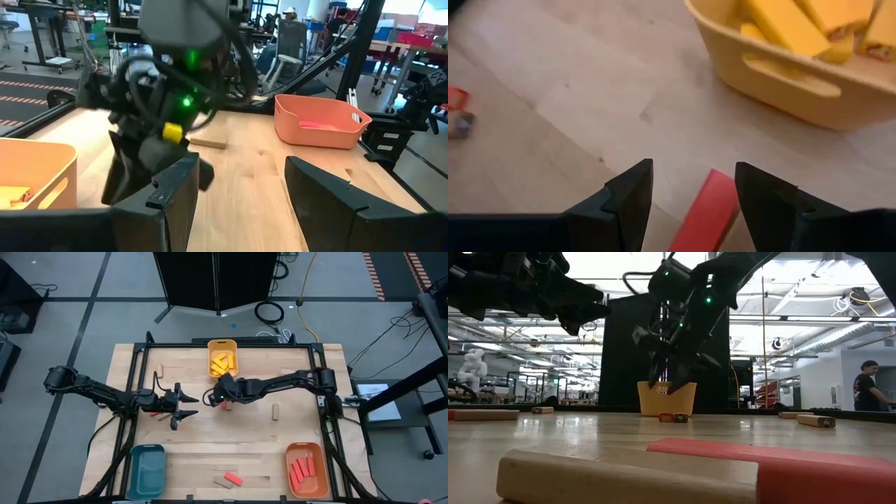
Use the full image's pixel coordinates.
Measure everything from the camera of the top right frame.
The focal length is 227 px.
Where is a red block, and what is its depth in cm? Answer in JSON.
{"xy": [708, 209], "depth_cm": 14.4}
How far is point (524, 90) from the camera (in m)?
0.226
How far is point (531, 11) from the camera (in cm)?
26.4
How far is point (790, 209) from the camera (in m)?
0.065
